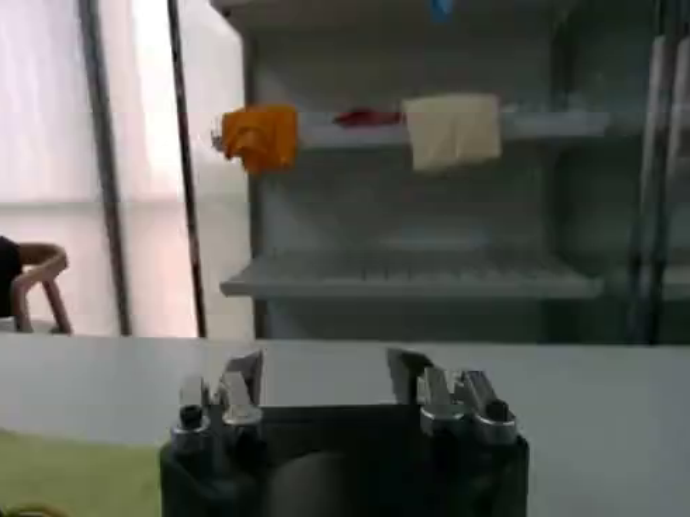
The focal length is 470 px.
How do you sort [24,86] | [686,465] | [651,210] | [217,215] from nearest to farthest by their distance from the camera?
1. [686,465]
2. [651,210]
3. [217,215]
4. [24,86]

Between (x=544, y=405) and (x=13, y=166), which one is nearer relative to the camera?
(x=544, y=405)

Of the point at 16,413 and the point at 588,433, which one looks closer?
the point at 588,433

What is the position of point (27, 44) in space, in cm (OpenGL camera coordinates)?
(-125.5, 84.6, -176.8)

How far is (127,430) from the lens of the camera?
0.401 metres

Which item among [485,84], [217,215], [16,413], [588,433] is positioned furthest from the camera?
[485,84]

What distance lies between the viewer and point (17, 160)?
6.143ft

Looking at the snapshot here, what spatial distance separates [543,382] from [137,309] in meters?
1.797

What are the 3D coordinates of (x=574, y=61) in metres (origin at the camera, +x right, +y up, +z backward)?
(0.591, 0.510, -1.244)

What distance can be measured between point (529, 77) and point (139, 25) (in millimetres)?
1371

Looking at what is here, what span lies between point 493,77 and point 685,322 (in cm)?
86.5

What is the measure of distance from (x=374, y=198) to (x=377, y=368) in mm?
990

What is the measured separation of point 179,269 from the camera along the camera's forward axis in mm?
1844

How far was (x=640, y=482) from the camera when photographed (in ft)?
1.081

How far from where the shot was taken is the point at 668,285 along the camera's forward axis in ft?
3.378

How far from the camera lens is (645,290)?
0.960 meters

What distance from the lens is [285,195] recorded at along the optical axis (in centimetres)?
148.8

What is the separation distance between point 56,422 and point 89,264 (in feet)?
5.636

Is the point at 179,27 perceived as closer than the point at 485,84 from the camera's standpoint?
Yes

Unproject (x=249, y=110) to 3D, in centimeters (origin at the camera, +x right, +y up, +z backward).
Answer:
(-22.6, 34.8, -109.2)

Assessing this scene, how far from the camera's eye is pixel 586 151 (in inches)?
46.01

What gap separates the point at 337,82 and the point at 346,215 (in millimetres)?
407

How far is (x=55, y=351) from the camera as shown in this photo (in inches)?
23.07
